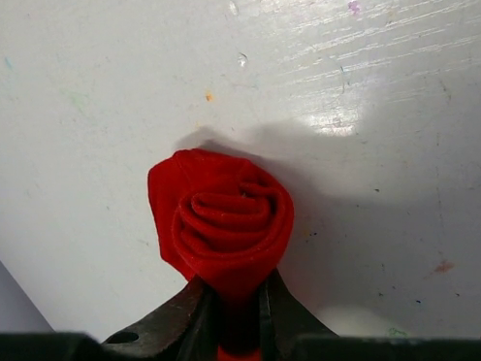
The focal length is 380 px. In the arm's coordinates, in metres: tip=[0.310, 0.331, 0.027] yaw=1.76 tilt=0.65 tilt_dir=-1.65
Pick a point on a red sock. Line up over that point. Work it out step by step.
Red sock: at (222, 213)
Where the gripper would land: (264, 245)
Offset right in the picture ≈ -0.001 m
Offset up in the picture ≈ 0.033 m
Picture right, in the arm's axes = (cos(yaw), sin(yaw)) = (cos(1.76), sin(1.76)) = (-0.188, 0.982)
Picture up, in the arm's axes = (-sin(yaw), cos(yaw)) = (-0.982, -0.188)
Move = offset right × picture right + offset up × picture up = -0.001 × (-0.188, 0.982) + 0.033 × (-0.982, -0.188) = (-0.032, -0.007) m
Target = tip + move = (0.310, 0.331) + (-0.032, -0.007) = (0.278, 0.324) m
Distance to move = √((-0.032)² + (-0.007)²) = 0.033 m
Lined up to begin with (within 0.02 m)? 0.033 ≥ 0.02, so no
